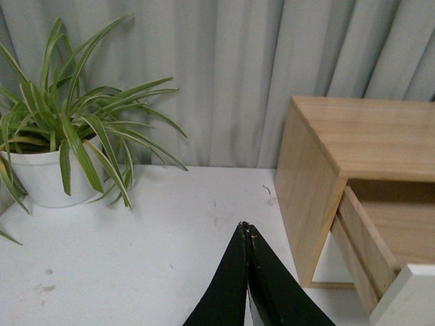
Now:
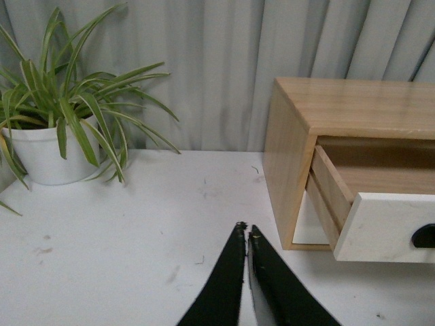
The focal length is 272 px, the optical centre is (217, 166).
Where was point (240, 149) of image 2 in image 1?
[250, 165]
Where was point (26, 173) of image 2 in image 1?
[26, 194]
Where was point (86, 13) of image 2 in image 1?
[90, 25]
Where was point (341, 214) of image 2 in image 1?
[380, 278]
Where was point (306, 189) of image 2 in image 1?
[331, 230]
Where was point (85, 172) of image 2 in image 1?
[89, 193]
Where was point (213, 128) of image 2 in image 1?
[222, 145]
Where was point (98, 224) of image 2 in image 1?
[104, 255]
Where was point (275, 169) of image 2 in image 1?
[291, 196]
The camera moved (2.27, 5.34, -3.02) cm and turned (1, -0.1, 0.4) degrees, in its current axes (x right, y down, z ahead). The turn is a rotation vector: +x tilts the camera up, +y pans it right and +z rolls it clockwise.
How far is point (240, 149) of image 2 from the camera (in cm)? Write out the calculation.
Same point in image 1: (250, 165)
Lens distortion: small
Corrected for the turn = (250, 165) rotated by (-1, 0.1, -0.4) degrees = (250, 170)
Parallax in y = 170 - 149 = 21 px
Pixels from centre = 170 - 166 = 4 px
Depth = (focal length * move down - pixels from centre * move ahead) / parallax = (272 * 5.34 - 4 * (-3.02)) / 21 = (1452.48 - (-12.08)) / 21 = 1464.56 / 21 = 69.7 cm
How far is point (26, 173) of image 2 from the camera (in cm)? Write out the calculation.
Same point in image 1: (26, 194)
Lens distortion: small
Corrected for the turn = (26, 194) rotated by (-1, 0.1, -0.4) degrees = (27, 200)
Parallax in y = 200 - 173 = 27 px
Pixels from centre = 200 - 166 = 34 px
Depth = (focal length * move down - pixels from centre * move ahead) / parallax = (272 * 5.34 - 34 * (-3.02)) / 27 = (1452.48 - (-102.68)) / 27 = 1555.16 / 27 = 57.6 cm
